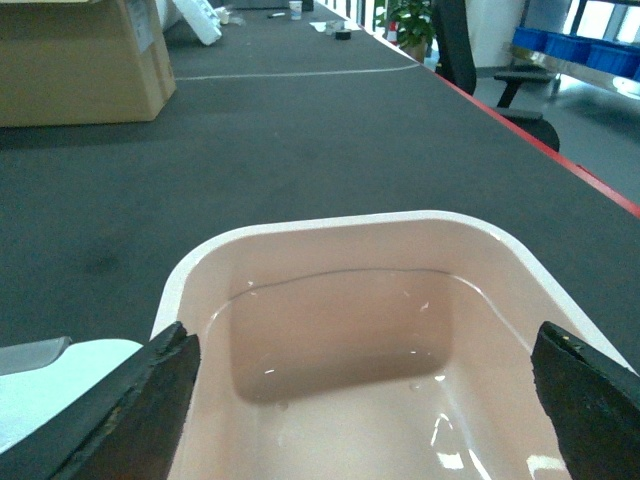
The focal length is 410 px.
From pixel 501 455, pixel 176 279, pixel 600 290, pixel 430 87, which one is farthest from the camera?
pixel 430 87

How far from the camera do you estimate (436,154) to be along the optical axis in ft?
2.487

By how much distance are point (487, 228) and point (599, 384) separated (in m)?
0.219

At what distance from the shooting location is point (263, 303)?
30.9 centimetres

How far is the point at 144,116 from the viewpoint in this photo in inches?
34.80

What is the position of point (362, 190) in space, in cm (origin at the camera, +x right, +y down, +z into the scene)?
(5.3, -9.4, 64.7)

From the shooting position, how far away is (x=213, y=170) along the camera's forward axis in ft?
2.313

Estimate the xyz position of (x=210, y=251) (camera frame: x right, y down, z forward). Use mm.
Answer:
(-79, 2, 266)

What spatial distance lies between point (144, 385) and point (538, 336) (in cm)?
8.9

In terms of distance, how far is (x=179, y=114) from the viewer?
3.048ft

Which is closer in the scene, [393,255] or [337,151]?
[393,255]

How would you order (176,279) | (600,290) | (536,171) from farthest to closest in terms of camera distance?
(536,171), (600,290), (176,279)

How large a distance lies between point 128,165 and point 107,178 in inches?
2.04

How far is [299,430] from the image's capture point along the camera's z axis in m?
0.319

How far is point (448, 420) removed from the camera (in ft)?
1.065

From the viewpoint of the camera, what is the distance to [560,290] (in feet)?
0.805

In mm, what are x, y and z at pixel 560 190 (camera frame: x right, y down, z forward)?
(376, -96, 652)

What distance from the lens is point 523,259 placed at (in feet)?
0.865

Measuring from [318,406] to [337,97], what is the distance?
867 millimetres

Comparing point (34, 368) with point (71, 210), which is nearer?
point (34, 368)

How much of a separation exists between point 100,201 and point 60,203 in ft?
0.201

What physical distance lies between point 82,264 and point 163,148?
0.355m

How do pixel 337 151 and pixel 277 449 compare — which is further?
pixel 337 151
